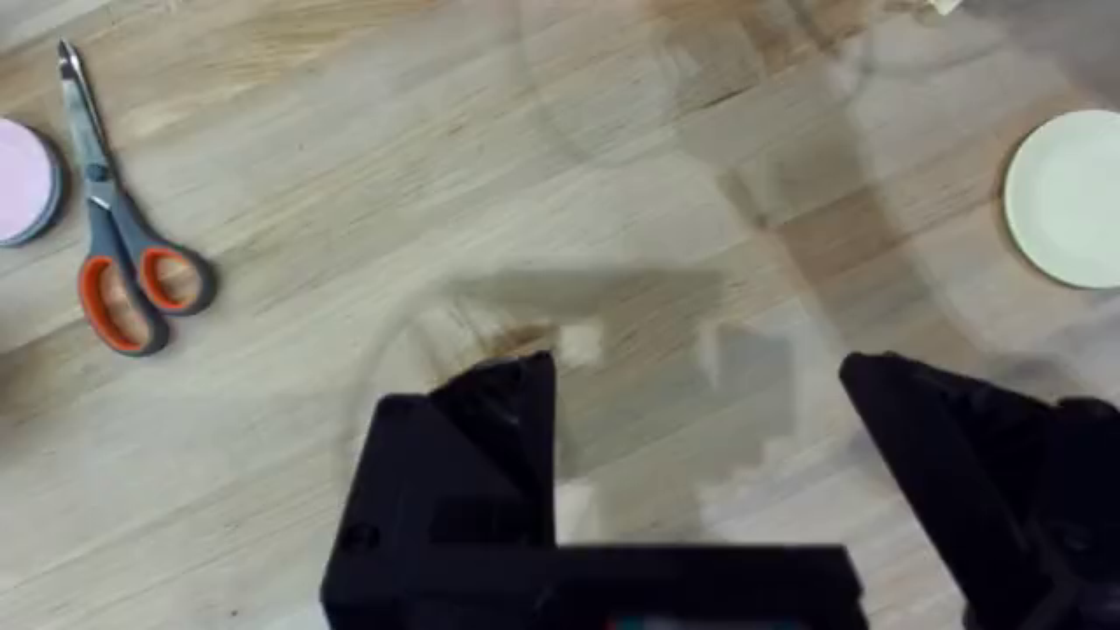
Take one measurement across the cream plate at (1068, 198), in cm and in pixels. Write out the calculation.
Physical span ≈ 10.7 cm
Opposite edges: (1059, 116), (1059, 282)
Span in pixels = 282 - 116 = 166 px
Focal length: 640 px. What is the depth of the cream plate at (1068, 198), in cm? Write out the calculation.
Depth = focal length × physical span / span in pixels = 640 × 10.7 / 166 = 41.3 cm
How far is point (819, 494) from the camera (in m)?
0.405
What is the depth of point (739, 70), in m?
0.417
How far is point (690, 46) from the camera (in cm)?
41.8
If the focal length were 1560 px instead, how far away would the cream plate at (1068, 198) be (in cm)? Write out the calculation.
Depth = focal length × physical span / span in pixels = 1560 × 10.7 / 166 = 100.6 cm
